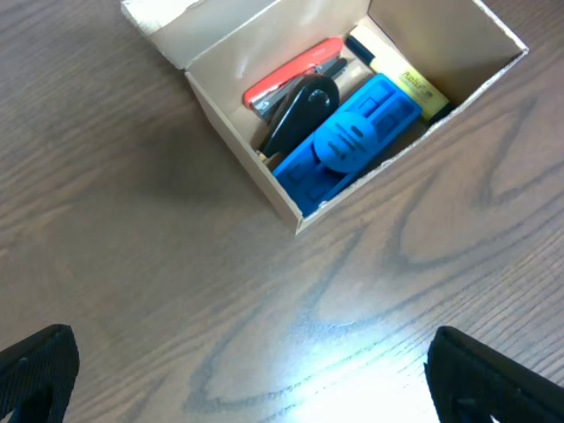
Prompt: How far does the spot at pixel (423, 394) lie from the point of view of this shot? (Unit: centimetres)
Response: 32.1 centimetres

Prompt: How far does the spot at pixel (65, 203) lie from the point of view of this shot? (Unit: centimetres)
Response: 34.8 centimetres

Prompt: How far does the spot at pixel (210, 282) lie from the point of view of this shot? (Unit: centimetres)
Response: 33.6 centimetres

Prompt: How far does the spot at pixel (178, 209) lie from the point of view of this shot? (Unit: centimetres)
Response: 34.7 centimetres

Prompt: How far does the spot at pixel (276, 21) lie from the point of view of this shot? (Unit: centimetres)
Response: 28.3 centimetres

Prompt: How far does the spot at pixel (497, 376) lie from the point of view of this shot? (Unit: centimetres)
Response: 7.3 centimetres

